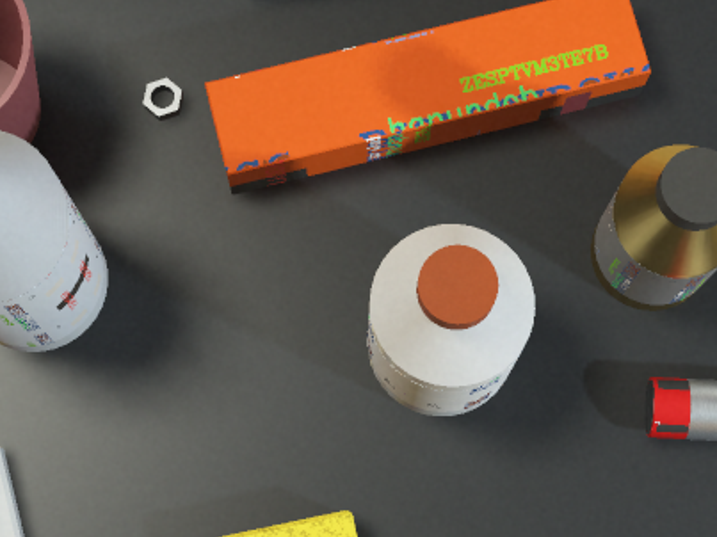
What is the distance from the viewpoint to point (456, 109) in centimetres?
80.5

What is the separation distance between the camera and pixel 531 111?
823 mm

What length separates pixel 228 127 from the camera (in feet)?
2.634

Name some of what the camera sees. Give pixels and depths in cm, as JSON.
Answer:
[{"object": "nut", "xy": [159, 88], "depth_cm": 83.9}]

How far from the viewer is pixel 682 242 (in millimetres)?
728

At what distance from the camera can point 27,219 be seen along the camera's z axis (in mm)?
676

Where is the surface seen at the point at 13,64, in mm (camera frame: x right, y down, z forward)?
(-156, -92, 838)

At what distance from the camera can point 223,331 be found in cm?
82.2

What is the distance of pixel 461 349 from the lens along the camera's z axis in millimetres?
710

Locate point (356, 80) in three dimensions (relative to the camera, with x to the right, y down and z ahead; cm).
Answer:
(-0.1, -8.2, 80.7)

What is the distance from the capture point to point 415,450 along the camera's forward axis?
0.812 metres
